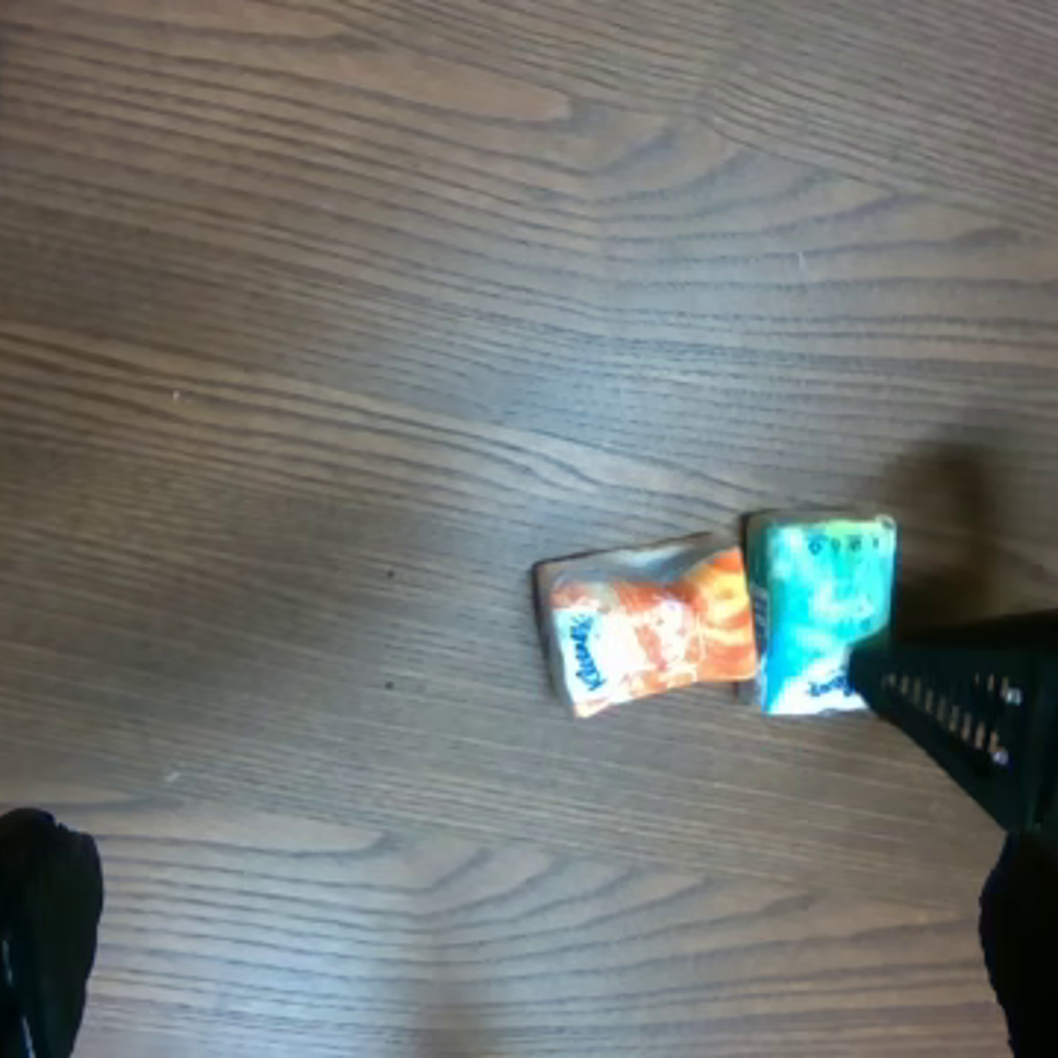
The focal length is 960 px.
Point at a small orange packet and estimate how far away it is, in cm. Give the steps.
Position in the image: (648, 615)
Edge pixels: (547, 642), (749, 605)
Apparent size = sqrt((749 - 547)^2 + (642 - 605)^2) = 205 px
Physical size: about 7.5 cm
Depth = focal length * physical size / apparent size = 960 * 7.5 / 205 = 35.1 cm
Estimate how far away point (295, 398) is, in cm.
34.4
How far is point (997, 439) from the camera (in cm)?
38.6
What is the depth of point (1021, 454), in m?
0.389
